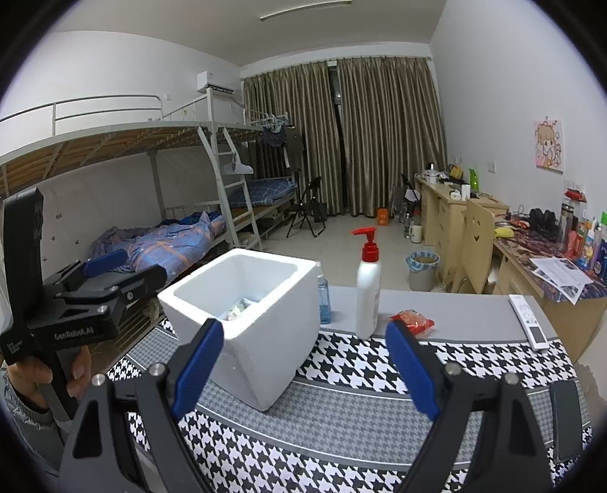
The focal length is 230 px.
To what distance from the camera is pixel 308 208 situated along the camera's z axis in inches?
129.37

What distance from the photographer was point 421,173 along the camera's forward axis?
2984 millimetres

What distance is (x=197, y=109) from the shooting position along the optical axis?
8.356 ft

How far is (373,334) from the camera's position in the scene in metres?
0.41

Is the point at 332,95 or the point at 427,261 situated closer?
the point at 427,261

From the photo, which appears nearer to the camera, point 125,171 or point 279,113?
point 125,171

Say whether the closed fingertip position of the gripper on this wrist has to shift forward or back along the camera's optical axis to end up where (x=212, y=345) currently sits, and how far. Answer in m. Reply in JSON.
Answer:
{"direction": "back", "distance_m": 0.031}

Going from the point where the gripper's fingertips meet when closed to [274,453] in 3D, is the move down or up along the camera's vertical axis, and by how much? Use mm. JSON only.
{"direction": "down", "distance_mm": 212}

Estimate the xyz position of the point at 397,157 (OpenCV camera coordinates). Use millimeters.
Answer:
(1473, -1586, 3213)

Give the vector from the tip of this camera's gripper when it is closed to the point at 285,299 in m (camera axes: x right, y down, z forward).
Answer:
(-0.024, 0.012, 0.147)

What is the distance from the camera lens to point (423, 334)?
1.250ft

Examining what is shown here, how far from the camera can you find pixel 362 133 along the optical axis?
3194 mm

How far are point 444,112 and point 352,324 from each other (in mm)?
3734

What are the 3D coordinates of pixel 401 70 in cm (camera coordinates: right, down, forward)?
(153.7, -295.2, 251.8)

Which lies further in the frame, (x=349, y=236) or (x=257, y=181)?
(x=257, y=181)

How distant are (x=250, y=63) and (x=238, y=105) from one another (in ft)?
3.10

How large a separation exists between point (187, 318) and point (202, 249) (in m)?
1.44

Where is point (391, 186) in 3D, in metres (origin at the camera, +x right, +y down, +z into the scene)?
(1.399, -1.155, 3.433)

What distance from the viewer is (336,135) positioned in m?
3.37

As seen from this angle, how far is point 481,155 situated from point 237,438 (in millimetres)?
2690

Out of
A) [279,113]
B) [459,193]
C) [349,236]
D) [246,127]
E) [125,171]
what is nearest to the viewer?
[459,193]

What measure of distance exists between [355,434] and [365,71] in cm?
414.7

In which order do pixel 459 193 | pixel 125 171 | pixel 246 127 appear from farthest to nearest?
pixel 246 127 > pixel 125 171 > pixel 459 193

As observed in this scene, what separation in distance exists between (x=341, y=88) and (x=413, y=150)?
4.982 ft

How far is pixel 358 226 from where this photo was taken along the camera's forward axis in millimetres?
3352

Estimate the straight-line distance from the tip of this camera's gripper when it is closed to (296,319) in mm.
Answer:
185

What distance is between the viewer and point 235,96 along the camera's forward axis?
3307 mm
